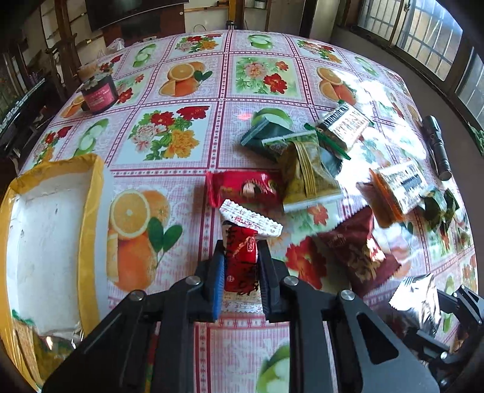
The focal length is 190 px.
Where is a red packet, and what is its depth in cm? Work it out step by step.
Position in the image: (241, 250)
Edges: (226, 259), (256, 260)
Apparent size = sqrt((256 - 226)**2 + (260 - 259)**2) = 30 px
Physical size ~ 1.7 cm
Depth = focal length * physical size / apparent size = 190 * 1.7 / 30 = 10.8 cm
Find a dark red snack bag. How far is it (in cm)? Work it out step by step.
Position in the image: (246, 186)
Edges: (208, 189), (280, 188)
Apparent size = sqrt((280 - 208)**2 + (189 - 188)**2) = 72 px
Physical size ~ 5.3 cm
Depth = focal length * physical size / apparent size = 190 * 5.3 / 72 = 14.0 cm
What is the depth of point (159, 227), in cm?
13.4
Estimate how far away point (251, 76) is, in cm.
22.8
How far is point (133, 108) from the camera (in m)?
0.208
